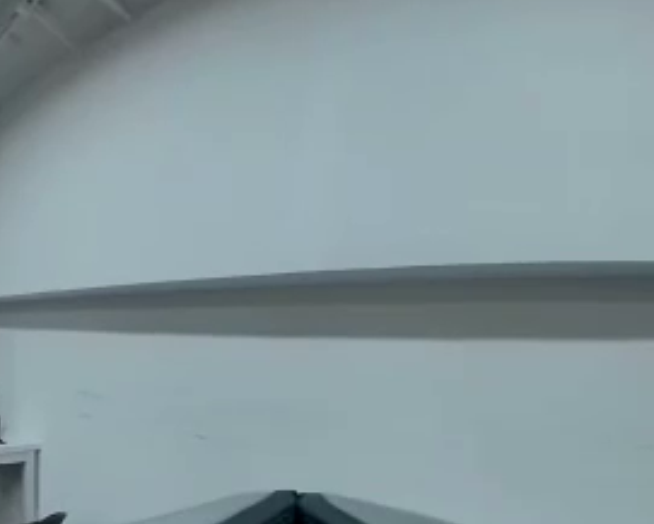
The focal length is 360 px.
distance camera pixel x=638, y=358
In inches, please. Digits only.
29.4
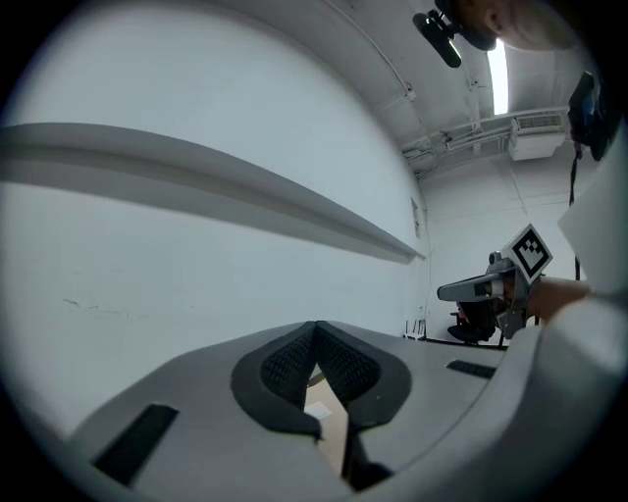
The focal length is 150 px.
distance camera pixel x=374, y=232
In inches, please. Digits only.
40.4
